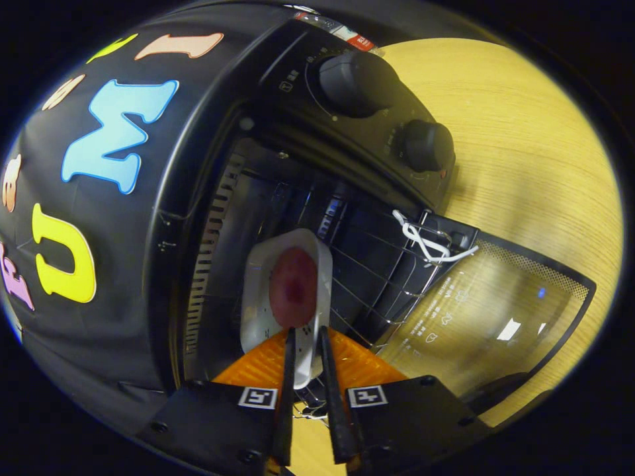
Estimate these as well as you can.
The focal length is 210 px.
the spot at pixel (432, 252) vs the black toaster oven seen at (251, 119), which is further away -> the spot at pixel (432, 252)
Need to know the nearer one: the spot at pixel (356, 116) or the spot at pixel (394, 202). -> the spot at pixel (356, 116)
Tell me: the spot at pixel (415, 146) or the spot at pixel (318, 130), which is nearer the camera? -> the spot at pixel (318, 130)
